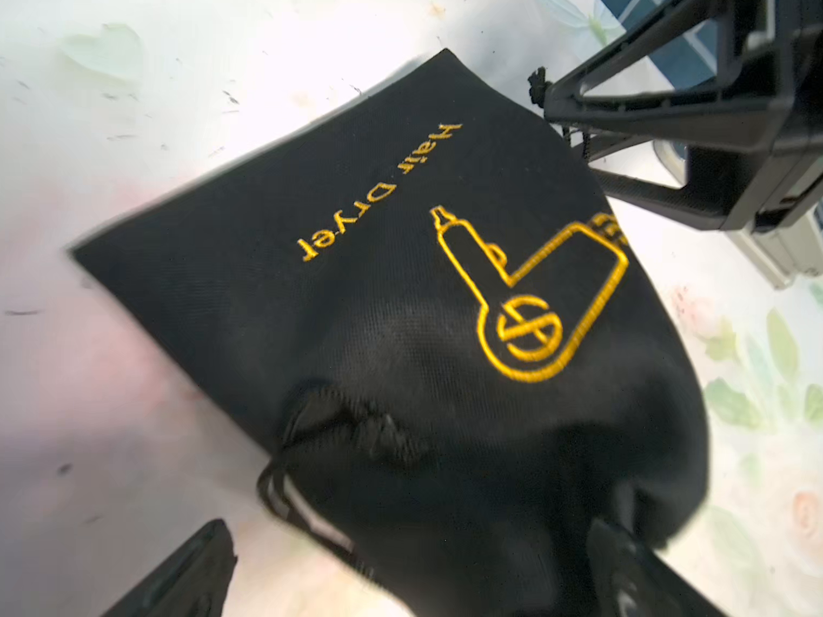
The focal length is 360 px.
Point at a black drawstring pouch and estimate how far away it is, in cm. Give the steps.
Pixel: (396, 291)
Edges: (259, 488), (612, 215)
Span in the image = √((612 - 259)² + (488 - 215)²) = 446 px
True span ≈ 17.1 cm
Depth = focal length · true span / span in the image = 360 · 17.1 / 446 = 13.8 cm
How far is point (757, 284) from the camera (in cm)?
29.2
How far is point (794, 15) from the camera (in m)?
0.104
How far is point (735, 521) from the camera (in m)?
0.218
